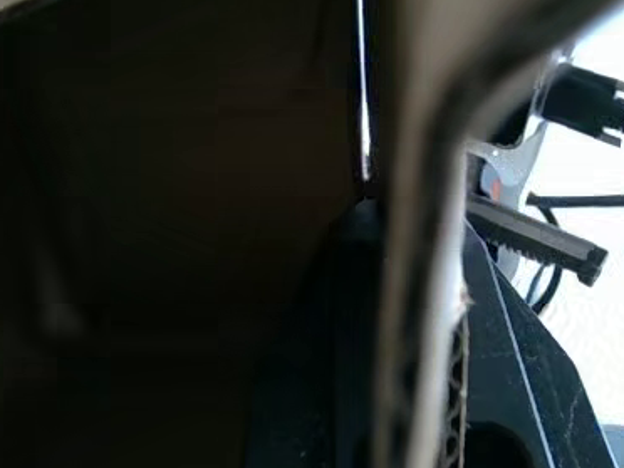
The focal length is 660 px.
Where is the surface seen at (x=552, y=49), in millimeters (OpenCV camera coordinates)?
(19, -14, 50)

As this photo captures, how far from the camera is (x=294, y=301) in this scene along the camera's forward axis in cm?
7.2

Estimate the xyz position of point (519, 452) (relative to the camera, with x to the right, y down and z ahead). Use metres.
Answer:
(0.018, 0.019, 0.060)

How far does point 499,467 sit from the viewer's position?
6.2 cm

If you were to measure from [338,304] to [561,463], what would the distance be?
25mm

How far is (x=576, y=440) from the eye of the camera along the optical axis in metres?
0.061

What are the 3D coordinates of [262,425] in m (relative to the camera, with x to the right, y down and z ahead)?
(-0.005, 0.017, 0.063)

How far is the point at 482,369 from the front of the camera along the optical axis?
6.5 centimetres

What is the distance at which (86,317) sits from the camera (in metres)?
0.130

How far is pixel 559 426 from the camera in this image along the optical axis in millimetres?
62

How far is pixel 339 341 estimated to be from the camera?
6.5 centimetres

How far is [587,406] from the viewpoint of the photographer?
0.206ft

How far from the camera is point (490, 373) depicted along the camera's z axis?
0.211 ft
